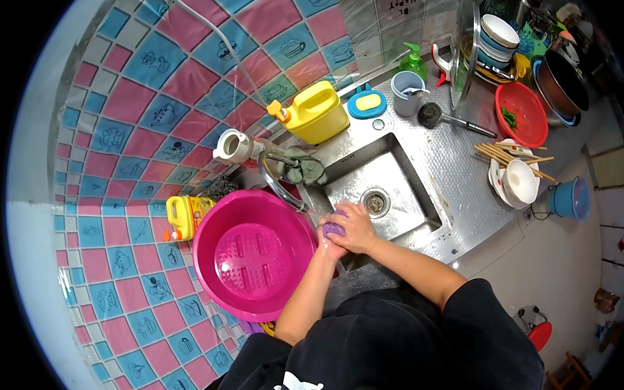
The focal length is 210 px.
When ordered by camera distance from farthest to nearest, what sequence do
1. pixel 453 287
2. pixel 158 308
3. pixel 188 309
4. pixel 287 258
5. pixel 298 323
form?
pixel 287 258 → pixel 188 309 → pixel 158 308 → pixel 298 323 → pixel 453 287

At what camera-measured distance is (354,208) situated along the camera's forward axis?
0.524 metres

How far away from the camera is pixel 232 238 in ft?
2.510

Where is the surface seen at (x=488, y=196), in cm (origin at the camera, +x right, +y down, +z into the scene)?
(52.0, 0.1, 46.1)

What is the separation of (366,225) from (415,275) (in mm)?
172

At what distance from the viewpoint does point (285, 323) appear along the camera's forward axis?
37.3 centimetres

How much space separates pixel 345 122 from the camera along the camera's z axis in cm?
57.3

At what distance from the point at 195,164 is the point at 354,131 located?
490mm

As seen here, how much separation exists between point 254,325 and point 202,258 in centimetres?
34.5

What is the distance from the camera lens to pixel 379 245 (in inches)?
18.59

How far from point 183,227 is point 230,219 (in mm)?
189

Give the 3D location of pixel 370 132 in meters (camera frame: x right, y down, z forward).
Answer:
(0.170, -0.184, 0.588)

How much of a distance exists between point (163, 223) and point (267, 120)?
526mm

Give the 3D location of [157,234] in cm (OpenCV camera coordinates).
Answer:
(-53.8, 13.2, 57.7)

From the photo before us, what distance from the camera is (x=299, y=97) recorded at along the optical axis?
43.2cm

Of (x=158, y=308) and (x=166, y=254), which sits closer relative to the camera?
(x=158, y=308)

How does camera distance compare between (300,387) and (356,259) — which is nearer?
(300,387)

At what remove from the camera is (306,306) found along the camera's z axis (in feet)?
1.309

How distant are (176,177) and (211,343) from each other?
55.5 centimetres

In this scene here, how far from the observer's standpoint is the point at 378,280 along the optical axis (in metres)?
0.564

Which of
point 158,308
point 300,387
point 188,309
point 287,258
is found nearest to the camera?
point 300,387

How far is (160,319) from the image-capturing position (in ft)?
1.362

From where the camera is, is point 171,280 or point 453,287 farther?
point 171,280
